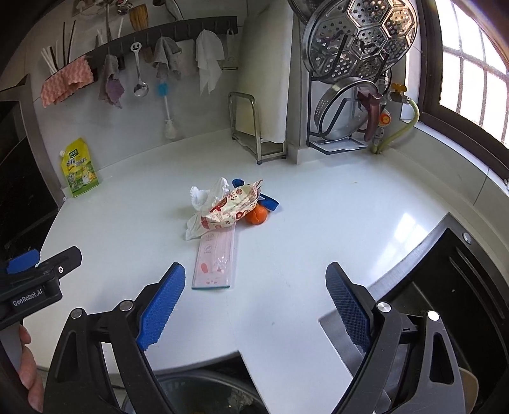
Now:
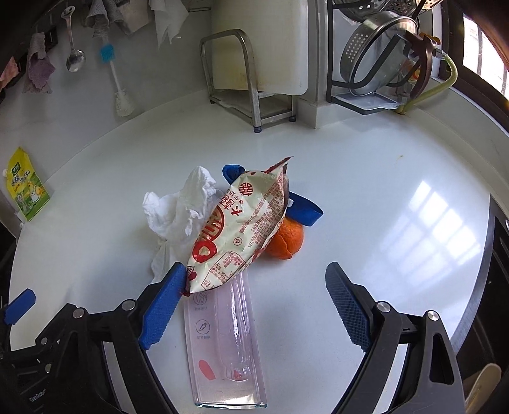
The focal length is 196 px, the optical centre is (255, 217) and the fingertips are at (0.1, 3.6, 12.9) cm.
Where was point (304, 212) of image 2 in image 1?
[269, 202]
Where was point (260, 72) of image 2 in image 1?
[262, 125]
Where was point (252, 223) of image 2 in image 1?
[240, 205]
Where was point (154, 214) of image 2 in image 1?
[195, 197]
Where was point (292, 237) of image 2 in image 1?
[259, 212]
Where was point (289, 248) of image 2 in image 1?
[257, 217]
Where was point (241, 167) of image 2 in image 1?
[242, 181]
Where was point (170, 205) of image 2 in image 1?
[204, 195]
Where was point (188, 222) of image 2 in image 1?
[213, 201]
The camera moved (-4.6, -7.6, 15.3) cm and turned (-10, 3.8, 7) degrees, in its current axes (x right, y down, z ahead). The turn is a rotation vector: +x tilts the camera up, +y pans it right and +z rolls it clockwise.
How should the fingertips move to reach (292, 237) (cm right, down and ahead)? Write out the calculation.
In image 1: (259, 212)
Lens distortion: small
Without the rotation = (259, 212) rotated by (10, -3.8, -7) degrees = (243, 178)
Parallax in y = 178 − 237 = -59 px
Pixels from centre = 178 − 217 = -39 px
Depth = (focal length × move down − pixels from centre × move ahead) / parallax = (196 × (-7.6) − (-39) × 15.3) / (-59) = (-1489.6 − (-596.7)) / (-59) = -892.9 / (-59) = 15.1 cm
Right of the camera = (x − centre x) × depth / focal length = (292 − 255) × 15.1 / 196 = 2.9 cm
Down from the camera = (y − centre y) × depth / focal length = (237 − 217) × 15.1 / 196 = 1.5 cm
Offset = (right, down, depth) − fingertips = (2.9, 1.5, 15.1) − (0.1, 3.6, 12.9) = (2.8, -2.1, 2.2) cm
Would the fingertips close on that exact spot? no
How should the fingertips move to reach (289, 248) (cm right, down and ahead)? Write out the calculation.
In image 1: (257, 217)
Lens distortion: small
Without the rotation = (257, 217) rotated by (10, -3.8, -7) degrees = (242, 183)
Parallax in y = 183 − 248 = -65 px
Pixels from centre = 183 − 217 = -34 px
Depth = (focal length × move down − pixels from centre × move ahead) / parallax = (196 × (-7.6) − (-34) × 15.3) / (-65) = (-1489.6 − (-520.2)) / (-65) = -969.4 / (-65) = 14.9 cm
Right of the camera = (x − centre x) × depth / focal length = (289 − 255) × 14.9 / 196 = 2.6 cm
Down from the camera = (y − centre y) × depth / focal length = (248 − 217) × 14.9 / 196 = 2.4 cm
Offset = (right, down, depth) − fingertips = (2.6, 2.4, 14.9) − (0.1, 3.6, 12.9) = (2.5, -1.2, 2.0) cm
Would the fingertips close on that exact spot? no
